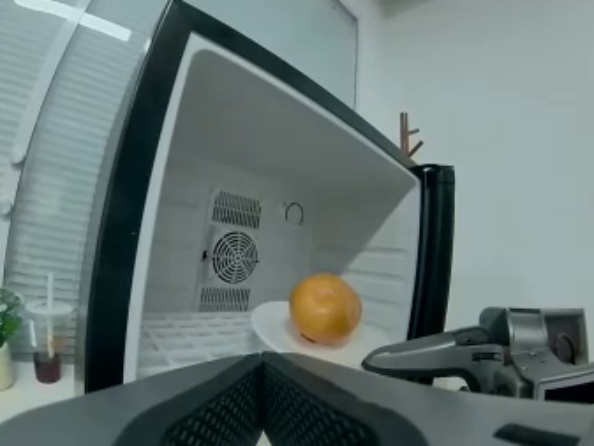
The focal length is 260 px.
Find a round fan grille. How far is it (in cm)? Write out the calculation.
Location: (231, 254)
Edge pixels: (235, 231), (235, 284)
Size in the image = 284 − 231 = 53 px
Real size ≈ 8.3 cm
Depth = focal length × real size ÷ size in the image = 260 × 8.3 ÷ 53 = 40.7 cm
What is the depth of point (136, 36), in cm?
57.7
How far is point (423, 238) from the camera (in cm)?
36.5
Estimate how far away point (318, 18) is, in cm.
102.7
